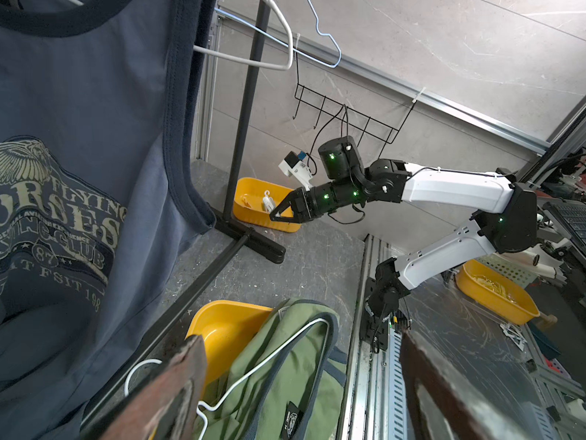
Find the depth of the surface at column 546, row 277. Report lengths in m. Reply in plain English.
From the lens, the surface at column 546, row 277 is about 0.855 m away.
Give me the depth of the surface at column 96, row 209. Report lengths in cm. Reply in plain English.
The surface at column 96, row 209 has a depth from the camera of 28.9 cm.
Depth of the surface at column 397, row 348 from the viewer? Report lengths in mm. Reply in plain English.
The range from the camera to the surface at column 397, row 348 is 613 mm.
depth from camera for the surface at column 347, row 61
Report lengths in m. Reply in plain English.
In this image, the depth of the surface at column 347, row 61 is roughly 0.675 m.
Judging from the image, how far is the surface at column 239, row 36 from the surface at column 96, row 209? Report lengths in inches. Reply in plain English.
Going straight from the surface at column 239, row 36 to the surface at column 96, row 209 covers 27.3 in.
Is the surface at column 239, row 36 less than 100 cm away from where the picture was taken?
Yes
